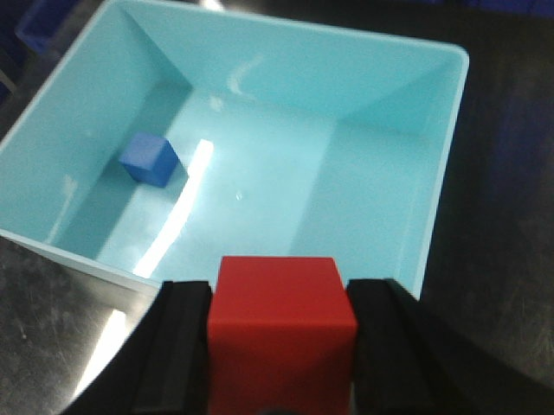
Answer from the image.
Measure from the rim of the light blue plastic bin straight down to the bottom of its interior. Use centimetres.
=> 9.6
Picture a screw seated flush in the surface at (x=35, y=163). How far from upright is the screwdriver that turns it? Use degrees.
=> 87
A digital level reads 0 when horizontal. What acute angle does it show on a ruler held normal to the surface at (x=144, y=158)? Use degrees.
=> 86
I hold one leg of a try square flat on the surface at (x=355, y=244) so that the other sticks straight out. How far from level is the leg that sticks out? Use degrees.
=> 90
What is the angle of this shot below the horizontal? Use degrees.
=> 62
